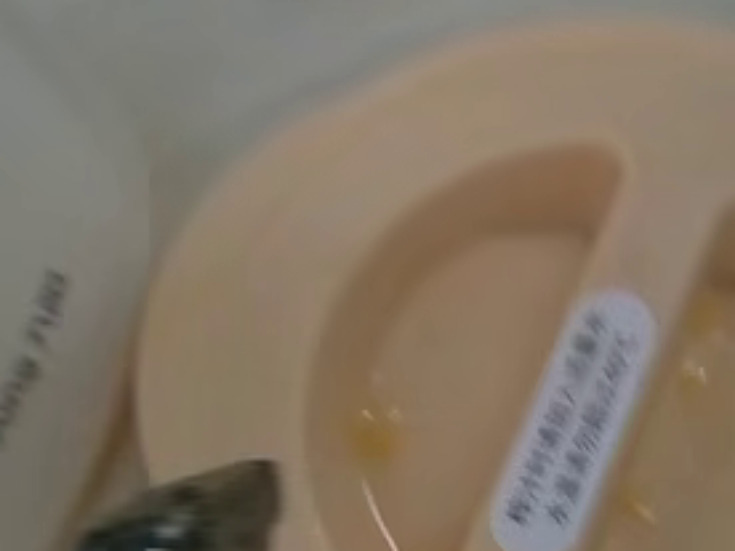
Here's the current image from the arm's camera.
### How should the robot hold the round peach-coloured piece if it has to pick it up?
Grip the rim gently, keep it level.

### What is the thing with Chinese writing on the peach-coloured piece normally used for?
It is normally used to give the user instructions or warnings.

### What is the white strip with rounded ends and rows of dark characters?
It is a printed label.

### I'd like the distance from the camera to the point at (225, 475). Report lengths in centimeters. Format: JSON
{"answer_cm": 9.9}

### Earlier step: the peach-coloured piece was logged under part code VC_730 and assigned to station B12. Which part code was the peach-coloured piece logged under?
VC_730

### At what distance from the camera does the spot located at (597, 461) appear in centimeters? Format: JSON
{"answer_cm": 13.7}

